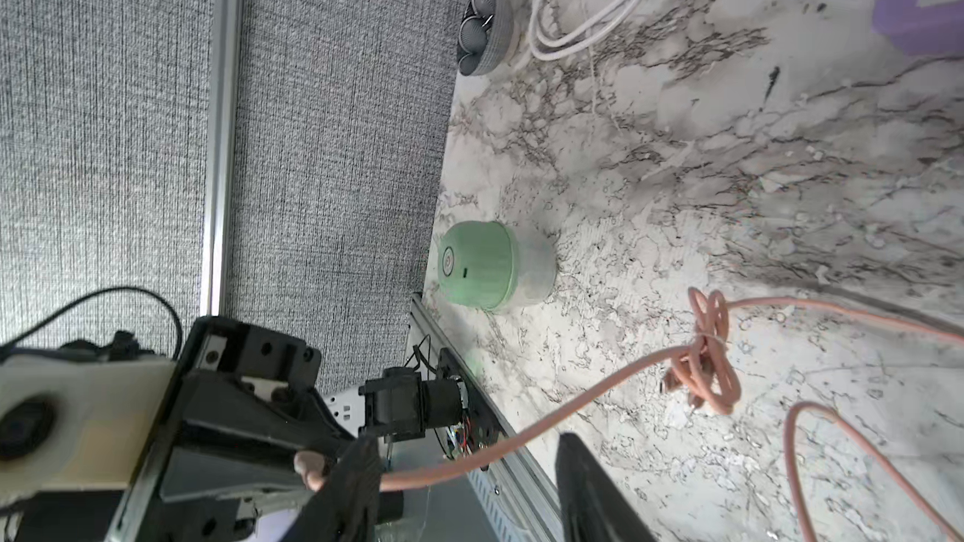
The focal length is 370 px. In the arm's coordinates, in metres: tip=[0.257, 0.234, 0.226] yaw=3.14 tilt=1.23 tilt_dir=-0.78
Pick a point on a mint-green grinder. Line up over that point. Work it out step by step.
Mint-green grinder: pixel (482, 263)
Spot straight below the gripper: (853, 409)
Gap right in the image ≈ -0.217 m
Gap up in the image ≈ 0.104 m
Image right, in the arm's axes = (cos(yaw), sin(yaw)) = (cos(3.14), sin(3.14)) = (-1.000, 0.002)
Image up, in the arm's axes = (-sin(yaw), cos(yaw)) = (-0.002, -1.000)
Move = gap right × image right + gap up × image up = -0.217 × (-1.000, 0.002) + 0.104 × (-0.002, -1.000) = (0.217, -0.104) m
Goal = tip + move = (0.257, 0.234) + (0.217, -0.104) = (0.474, 0.130) m
Length of the move = √(0.217² + (-0.104)²) = 0.241 m
Lined up to begin with (within 0.02 m)? 0.241 ≥ 0.02, so no
